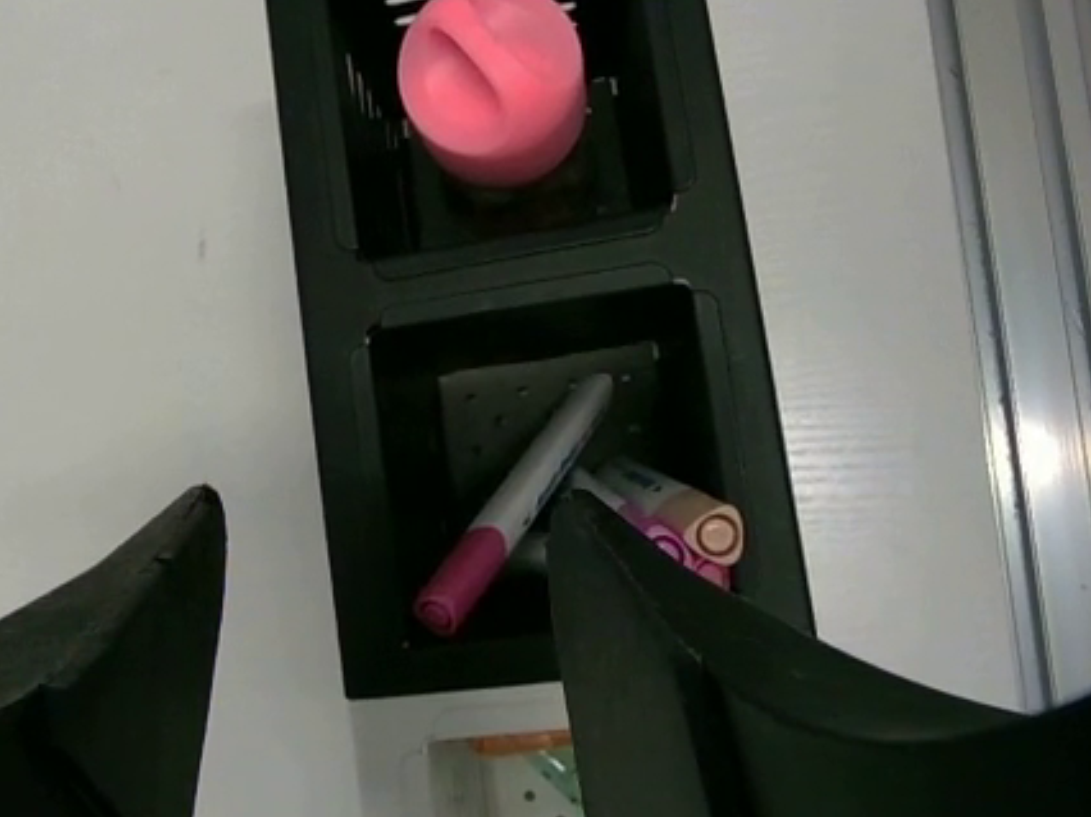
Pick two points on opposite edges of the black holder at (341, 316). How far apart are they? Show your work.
Physical span ≈ 10.5 cm
Edge pixels: (302, 323), (749, 247)
Apparent span = √((749 − 302)² + (323 − 247)²) = 453 px
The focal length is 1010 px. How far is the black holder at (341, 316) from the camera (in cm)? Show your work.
Distance from the camera = focal length × physical span ÷ apparent span = 1010 × 10.5 ÷ 453 = 23.4 cm
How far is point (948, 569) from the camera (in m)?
0.33
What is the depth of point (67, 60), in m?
0.41
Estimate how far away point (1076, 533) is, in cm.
33.8
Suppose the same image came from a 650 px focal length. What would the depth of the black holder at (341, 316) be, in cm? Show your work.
Distance from the camera = focal length × physical span ÷ apparent span = 650 × 10.5 ÷ 453 = 15.1 cm
